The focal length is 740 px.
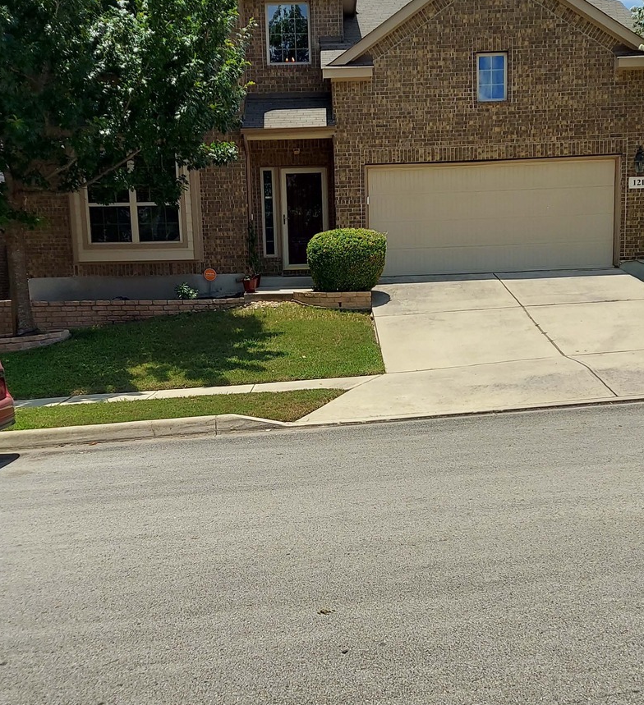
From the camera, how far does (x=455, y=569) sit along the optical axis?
14.2 ft

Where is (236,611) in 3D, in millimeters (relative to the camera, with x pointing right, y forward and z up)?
(-466, 3963, -1404)

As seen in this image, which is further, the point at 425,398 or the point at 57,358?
the point at 57,358

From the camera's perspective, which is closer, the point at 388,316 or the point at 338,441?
the point at 338,441

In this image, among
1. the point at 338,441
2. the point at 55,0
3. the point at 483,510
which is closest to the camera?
the point at 483,510

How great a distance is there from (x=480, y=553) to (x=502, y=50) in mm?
15062

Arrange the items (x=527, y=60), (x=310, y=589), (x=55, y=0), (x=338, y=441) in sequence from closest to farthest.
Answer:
(x=310, y=589) < (x=338, y=441) < (x=55, y=0) < (x=527, y=60)

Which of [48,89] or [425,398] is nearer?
[425,398]

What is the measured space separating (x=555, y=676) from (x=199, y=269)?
14813mm

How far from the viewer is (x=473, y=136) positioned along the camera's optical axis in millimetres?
16968

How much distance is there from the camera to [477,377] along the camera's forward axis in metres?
10.3

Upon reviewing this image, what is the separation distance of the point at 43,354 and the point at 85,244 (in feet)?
15.2

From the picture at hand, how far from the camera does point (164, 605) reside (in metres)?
4.08

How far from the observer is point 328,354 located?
1202cm

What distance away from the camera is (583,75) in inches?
663

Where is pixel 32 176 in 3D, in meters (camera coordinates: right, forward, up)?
(-5.02, 13.05, 3.04)

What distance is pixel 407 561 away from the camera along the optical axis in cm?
449

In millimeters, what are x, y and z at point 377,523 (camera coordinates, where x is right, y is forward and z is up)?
(396, 5235, -1222)

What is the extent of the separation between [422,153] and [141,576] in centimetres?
1421

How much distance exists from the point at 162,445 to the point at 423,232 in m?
10.8

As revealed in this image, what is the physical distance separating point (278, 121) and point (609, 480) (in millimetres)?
13120

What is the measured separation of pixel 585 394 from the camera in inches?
366

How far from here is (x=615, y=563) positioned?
4278mm
